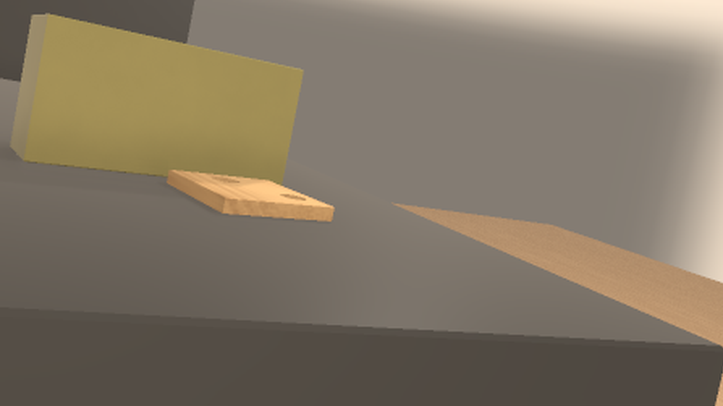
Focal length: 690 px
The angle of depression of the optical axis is 7°.
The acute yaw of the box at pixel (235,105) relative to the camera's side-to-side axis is 36°.
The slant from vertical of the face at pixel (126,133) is 0°.
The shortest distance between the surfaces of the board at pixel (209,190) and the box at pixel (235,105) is 21 millimetres.
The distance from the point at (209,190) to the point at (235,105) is 113 millimetres.
